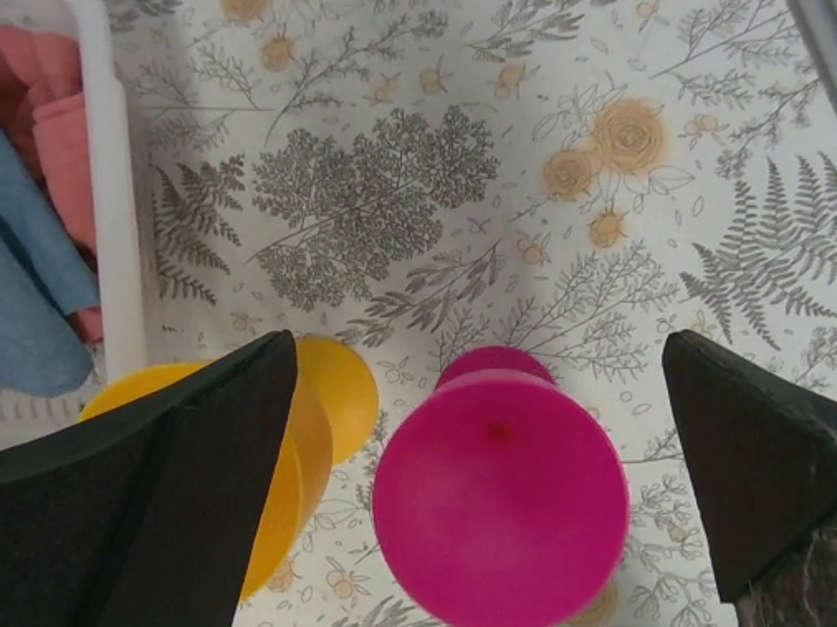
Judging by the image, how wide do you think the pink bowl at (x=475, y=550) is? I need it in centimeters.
about 8.3 centimeters
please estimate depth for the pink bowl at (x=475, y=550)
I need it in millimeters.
about 224 millimeters
